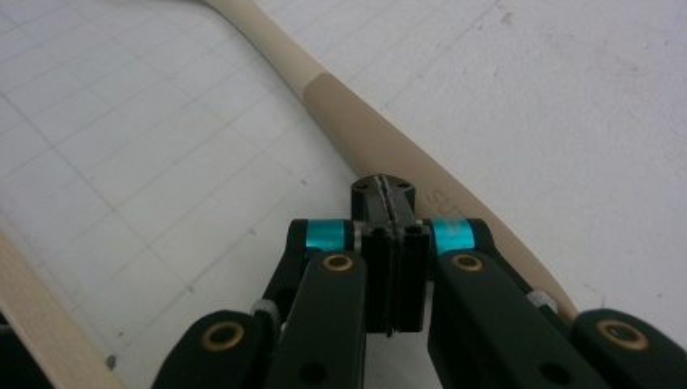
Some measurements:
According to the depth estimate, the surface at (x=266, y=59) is fifteen centimetres from the camera.
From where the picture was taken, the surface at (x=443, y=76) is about fifteen centimetres away.
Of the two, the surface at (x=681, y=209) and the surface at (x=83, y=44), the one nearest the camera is the surface at (x=681, y=209).
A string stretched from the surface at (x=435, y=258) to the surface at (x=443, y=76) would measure ten centimetres.
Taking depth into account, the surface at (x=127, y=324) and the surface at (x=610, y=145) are eighteen centimetres apart.
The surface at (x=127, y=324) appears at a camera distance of ten centimetres.
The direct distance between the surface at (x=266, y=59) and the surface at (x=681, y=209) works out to seventeen centimetres.
